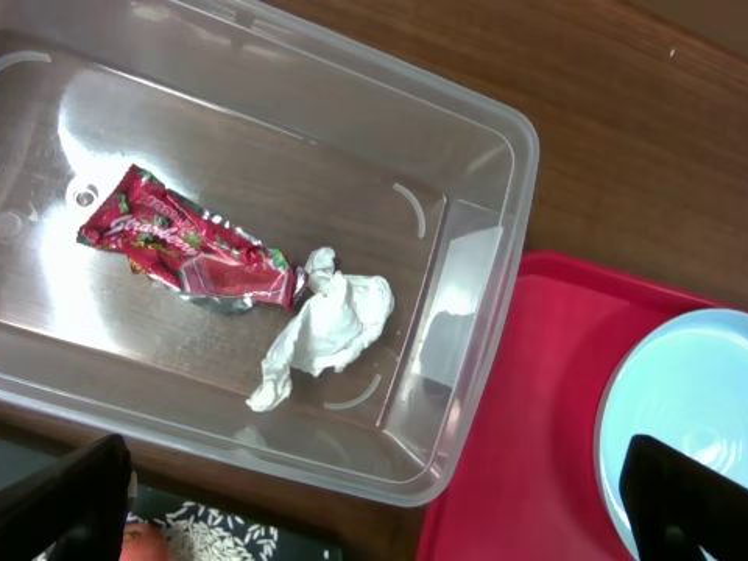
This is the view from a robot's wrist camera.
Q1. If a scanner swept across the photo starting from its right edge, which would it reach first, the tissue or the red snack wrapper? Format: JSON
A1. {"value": "the tissue"}

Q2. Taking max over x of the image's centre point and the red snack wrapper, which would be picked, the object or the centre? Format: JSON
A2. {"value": "the centre"}

